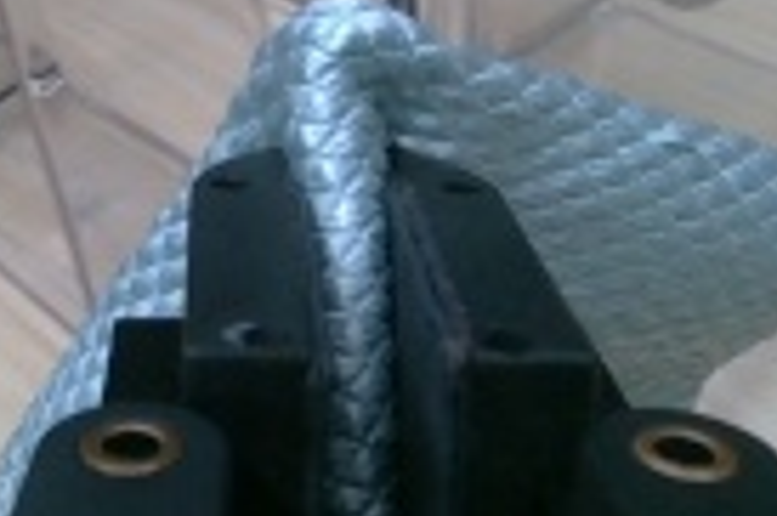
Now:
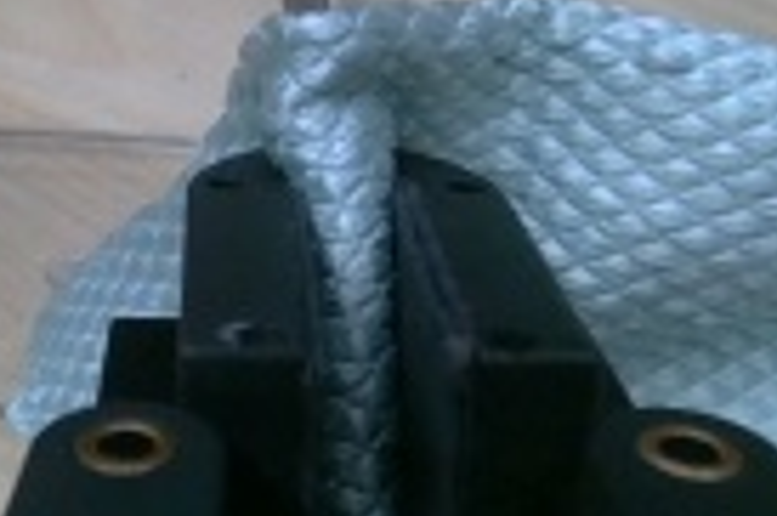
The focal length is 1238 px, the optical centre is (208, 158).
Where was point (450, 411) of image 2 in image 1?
on the gripper
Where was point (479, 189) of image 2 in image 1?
on the gripper
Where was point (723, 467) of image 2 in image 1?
on the gripper
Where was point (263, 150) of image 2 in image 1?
on the gripper
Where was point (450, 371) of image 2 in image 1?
on the gripper
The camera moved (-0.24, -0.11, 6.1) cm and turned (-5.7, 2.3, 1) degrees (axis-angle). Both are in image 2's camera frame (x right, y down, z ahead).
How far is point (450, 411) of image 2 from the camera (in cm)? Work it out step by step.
Same point in image 1: it moves with the camera, so can't triangulate
Depth by eye ≈ 7.2 cm
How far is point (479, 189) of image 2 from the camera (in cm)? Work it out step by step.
Same point in image 1: it moves with the camera, so can't triangulate
Depth by eye ≈ 9.4 cm
